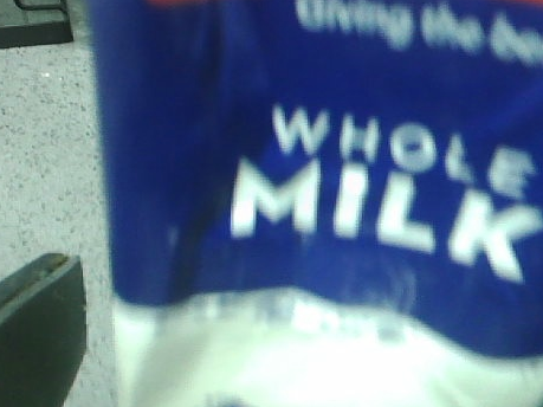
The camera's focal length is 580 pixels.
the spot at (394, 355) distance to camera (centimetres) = 8.4
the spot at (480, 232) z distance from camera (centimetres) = 6.1
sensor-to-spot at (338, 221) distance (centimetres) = 6.8
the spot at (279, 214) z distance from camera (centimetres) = 7.0
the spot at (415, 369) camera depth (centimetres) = 8.4
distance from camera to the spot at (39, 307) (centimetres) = 8.7
